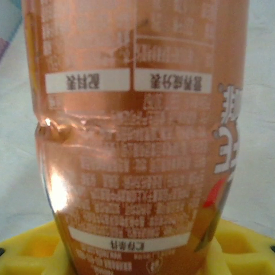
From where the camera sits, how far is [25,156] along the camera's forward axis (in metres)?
0.36

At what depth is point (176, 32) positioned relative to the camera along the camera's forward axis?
1.84 inches

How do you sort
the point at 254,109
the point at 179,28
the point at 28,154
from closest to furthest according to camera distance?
the point at 179,28, the point at 254,109, the point at 28,154

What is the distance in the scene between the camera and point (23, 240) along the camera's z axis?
66 mm

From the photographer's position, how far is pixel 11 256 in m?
0.06

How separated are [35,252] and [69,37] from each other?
0.06 m

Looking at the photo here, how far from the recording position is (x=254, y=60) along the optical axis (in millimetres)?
211

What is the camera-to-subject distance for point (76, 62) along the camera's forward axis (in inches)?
1.93

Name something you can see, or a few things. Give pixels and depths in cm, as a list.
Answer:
- bottle [141,132]: 4.8 cm

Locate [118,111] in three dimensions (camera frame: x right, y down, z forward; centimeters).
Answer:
(-0.4, -0.6, 4.8)

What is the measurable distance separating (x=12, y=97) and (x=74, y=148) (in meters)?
0.47

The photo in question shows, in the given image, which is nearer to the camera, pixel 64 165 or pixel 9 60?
pixel 64 165

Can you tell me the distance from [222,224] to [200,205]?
27 mm

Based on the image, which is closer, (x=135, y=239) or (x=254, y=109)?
(x=135, y=239)

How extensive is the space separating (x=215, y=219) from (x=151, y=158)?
0.03 meters

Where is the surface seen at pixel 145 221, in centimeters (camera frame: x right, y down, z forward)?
(0.2, 1.9, 5.0)

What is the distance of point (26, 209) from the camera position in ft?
1.05

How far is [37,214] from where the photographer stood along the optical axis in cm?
30.5
